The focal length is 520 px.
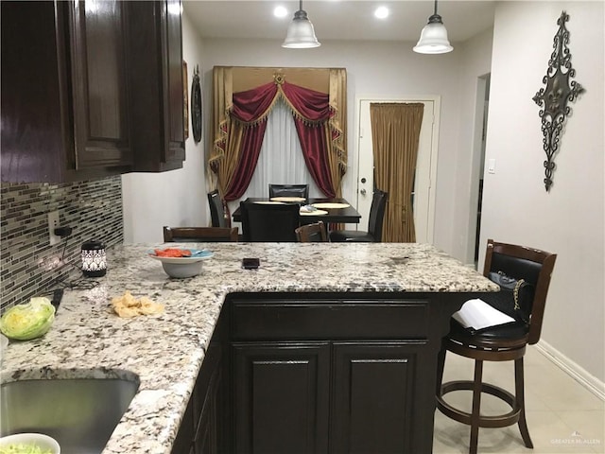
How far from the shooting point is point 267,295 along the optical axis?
188 centimetres

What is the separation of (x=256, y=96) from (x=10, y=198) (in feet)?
15.6

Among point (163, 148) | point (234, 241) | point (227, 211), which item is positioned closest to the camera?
point (163, 148)

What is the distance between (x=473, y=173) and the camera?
225 inches

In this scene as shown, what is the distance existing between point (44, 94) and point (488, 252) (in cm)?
208

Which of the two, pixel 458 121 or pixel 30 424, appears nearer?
pixel 30 424

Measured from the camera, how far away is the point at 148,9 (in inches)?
69.0

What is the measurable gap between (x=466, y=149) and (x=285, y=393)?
465 centimetres

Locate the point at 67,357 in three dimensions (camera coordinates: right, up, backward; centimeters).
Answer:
(-56, -31, -123)

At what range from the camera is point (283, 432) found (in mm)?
1975

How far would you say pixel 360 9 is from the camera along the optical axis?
16.0 ft

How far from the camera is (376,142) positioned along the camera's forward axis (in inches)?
248

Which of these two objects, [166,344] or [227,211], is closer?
[166,344]

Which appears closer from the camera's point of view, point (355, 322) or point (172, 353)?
point (172, 353)

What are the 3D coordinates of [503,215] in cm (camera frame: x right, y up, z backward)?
(166, 10, -428)

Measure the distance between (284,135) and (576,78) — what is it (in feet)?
11.8

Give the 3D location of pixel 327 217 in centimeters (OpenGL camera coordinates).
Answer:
(20, 8, -422)

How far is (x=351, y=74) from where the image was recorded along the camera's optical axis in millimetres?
6176

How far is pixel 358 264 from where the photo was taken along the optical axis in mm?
2219

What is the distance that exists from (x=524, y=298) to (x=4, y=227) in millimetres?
2021

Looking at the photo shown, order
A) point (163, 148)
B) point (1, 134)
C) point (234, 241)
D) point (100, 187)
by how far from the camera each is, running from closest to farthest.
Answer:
point (1, 134)
point (163, 148)
point (100, 187)
point (234, 241)

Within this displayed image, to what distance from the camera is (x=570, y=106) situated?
327 cm

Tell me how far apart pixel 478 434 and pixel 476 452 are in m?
0.18
